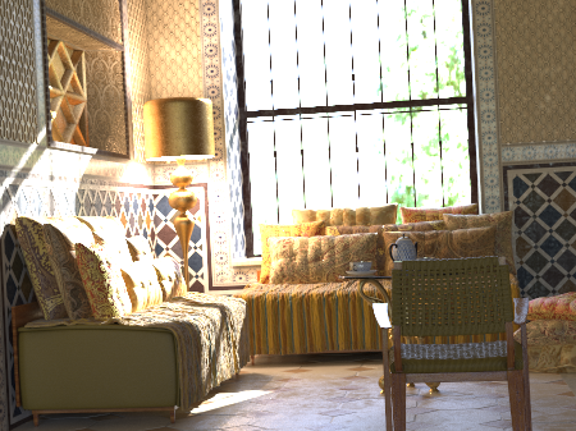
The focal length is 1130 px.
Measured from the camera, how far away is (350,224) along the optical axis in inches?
487

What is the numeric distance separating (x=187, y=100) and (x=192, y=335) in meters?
3.88

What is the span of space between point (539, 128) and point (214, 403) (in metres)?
5.24

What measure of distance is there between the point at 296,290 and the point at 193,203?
1.50 meters

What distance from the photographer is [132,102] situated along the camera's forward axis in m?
12.2

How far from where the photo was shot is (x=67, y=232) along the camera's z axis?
340 inches

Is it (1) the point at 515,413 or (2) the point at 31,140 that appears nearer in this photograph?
(1) the point at 515,413

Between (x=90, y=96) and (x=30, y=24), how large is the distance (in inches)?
89.9

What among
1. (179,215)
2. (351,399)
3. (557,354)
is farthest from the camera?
(179,215)

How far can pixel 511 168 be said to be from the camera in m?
12.4

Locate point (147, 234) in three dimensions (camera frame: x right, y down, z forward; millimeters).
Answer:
(-1560, 214, 12566)

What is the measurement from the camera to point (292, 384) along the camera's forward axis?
10061mm

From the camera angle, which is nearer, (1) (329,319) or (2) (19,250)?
(2) (19,250)

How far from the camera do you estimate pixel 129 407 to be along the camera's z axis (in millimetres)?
8278

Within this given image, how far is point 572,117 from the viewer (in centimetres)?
1235

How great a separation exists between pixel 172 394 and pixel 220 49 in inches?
222

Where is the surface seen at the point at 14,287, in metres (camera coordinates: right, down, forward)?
(-2.09, 0.55, 8.62)

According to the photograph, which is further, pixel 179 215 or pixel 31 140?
pixel 179 215

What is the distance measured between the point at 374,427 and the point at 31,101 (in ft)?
12.6

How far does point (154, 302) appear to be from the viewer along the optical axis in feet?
31.6

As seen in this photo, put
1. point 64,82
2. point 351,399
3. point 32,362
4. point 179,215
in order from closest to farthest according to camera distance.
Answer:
1. point 32,362
2. point 351,399
3. point 64,82
4. point 179,215

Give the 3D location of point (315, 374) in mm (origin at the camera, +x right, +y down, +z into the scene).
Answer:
(258, 1496, 10674)

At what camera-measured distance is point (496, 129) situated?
491 inches
